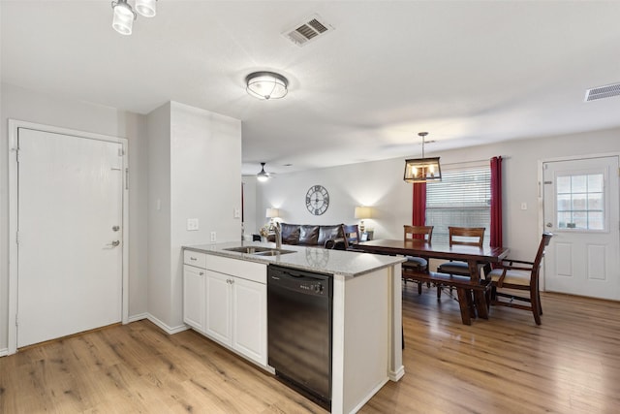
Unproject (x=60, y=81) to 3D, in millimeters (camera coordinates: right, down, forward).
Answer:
(-2163, -1083, 2611)

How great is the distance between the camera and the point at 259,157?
617 centimetres

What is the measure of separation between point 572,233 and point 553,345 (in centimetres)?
243

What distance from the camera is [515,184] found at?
4832mm

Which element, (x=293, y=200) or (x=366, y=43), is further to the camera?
(x=293, y=200)

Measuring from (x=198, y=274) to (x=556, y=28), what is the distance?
334cm

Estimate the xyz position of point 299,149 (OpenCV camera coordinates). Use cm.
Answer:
(-18, -104, 547)

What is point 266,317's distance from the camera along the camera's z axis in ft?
7.35

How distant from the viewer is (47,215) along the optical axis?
112 inches

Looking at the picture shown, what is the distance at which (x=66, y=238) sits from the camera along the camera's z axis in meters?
2.96

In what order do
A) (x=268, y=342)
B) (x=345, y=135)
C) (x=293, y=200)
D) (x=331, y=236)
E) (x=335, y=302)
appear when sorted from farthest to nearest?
(x=293, y=200), (x=331, y=236), (x=345, y=135), (x=268, y=342), (x=335, y=302)

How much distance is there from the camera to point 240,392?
207cm

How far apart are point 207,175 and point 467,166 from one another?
435 cm

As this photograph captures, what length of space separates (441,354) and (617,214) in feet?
11.7

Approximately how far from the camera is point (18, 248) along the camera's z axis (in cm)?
270

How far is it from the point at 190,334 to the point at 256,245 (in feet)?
3.61

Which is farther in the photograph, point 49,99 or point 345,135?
point 345,135

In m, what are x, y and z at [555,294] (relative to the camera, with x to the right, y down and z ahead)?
(3.64, 1.29, 4.46)

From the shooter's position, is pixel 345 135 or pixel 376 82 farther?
pixel 345 135

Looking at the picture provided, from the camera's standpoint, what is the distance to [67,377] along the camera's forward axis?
89.1 inches

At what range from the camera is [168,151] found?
10.2 ft

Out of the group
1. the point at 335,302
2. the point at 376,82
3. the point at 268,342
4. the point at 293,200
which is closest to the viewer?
the point at 335,302

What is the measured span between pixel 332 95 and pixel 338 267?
5.88ft
